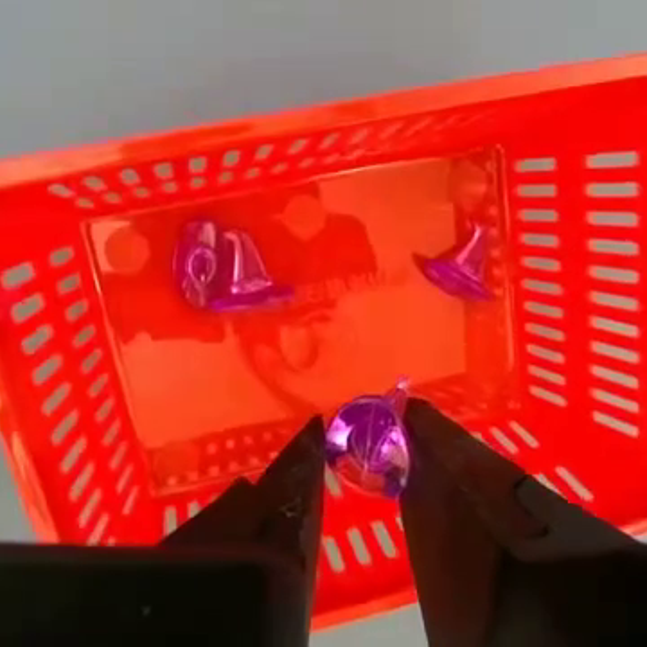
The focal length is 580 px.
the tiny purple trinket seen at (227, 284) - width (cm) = 2.8
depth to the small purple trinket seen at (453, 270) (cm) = 17.2
